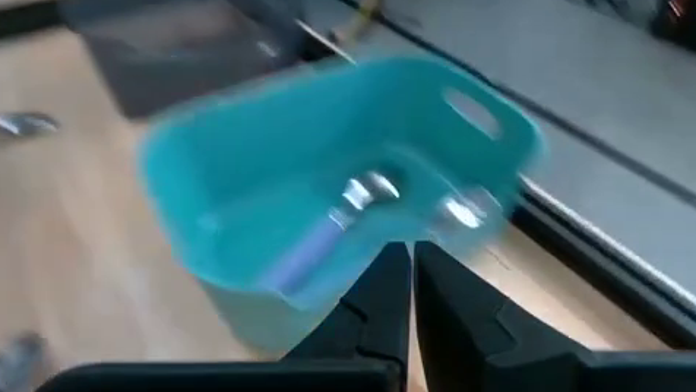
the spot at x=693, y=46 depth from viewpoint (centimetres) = 224.3
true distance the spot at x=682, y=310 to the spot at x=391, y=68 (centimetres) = 23.4
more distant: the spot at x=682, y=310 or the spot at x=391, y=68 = spot at x=391, y=68
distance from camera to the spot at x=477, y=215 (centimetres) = 28.9
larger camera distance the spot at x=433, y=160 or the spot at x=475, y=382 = spot at x=433, y=160
